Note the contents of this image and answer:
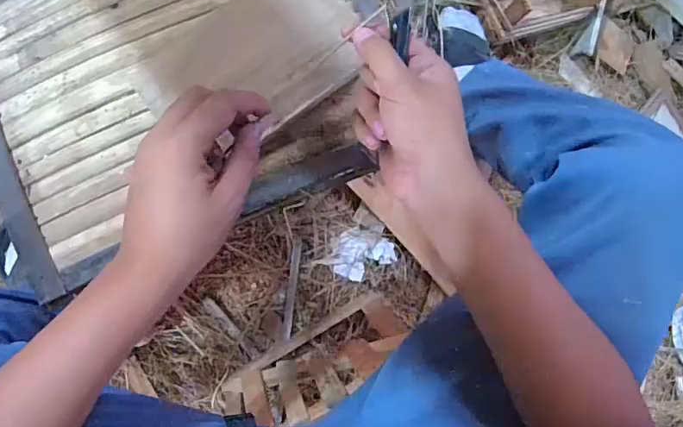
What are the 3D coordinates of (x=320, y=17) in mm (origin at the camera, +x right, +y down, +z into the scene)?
(-17, -168, 432)

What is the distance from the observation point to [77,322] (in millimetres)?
283

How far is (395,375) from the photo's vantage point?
45.1cm

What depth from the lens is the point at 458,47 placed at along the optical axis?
0.829 metres

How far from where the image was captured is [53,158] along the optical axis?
42.5 cm

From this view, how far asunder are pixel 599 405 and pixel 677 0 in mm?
970

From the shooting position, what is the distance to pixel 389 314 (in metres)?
0.742

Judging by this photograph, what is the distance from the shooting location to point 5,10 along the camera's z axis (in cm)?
41.0

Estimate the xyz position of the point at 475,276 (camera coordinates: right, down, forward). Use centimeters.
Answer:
(9.4, 4.3, 36.3)

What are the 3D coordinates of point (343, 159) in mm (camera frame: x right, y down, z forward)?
(2, -52, 506)

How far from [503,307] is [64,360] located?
293 mm

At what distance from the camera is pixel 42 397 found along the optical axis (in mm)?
258

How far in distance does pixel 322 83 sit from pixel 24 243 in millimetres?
295

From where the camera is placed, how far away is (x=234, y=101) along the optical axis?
34.1 centimetres

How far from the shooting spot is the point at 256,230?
792 mm
